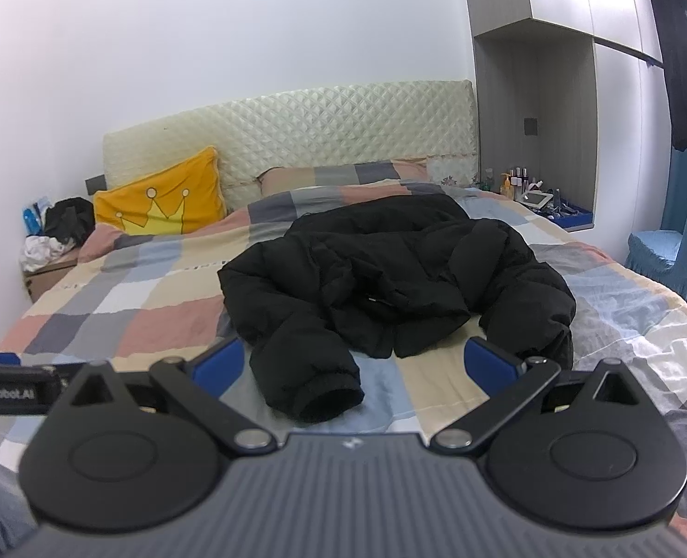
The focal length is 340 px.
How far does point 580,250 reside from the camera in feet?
2.31

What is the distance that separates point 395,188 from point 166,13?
1328 millimetres

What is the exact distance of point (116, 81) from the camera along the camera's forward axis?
113.1 centimetres

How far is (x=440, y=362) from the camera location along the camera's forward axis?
471 millimetres

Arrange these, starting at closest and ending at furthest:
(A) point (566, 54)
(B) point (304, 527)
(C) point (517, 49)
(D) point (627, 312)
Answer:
(B) point (304, 527), (D) point (627, 312), (A) point (566, 54), (C) point (517, 49)

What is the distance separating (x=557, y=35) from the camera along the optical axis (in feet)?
3.04

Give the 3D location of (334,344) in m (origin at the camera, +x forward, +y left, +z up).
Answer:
(0.424, 0.012, -0.083)

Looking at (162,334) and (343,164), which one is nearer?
(162,334)

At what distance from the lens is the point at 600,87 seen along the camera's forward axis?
0.93 meters

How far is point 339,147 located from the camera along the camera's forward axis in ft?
4.36

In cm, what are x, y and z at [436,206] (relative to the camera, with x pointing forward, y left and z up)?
(84.6, -23.8, 18.5)

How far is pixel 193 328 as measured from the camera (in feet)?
2.09

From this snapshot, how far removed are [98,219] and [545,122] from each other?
2.11m

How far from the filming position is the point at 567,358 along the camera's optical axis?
0.35 meters

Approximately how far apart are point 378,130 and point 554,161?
89.2 cm

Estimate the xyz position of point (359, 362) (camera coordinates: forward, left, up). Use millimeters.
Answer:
(496, -23, -123)

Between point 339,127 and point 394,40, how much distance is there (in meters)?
0.50

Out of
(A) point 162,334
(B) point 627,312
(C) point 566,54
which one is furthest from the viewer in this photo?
(C) point 566,54

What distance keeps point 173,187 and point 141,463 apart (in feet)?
4.50

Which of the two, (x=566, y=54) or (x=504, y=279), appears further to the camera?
(x=566, y=54)

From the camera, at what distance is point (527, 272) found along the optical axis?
0.46 meters

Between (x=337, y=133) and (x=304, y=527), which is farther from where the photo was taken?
(x=337, y=133)

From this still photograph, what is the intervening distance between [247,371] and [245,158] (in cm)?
105.3
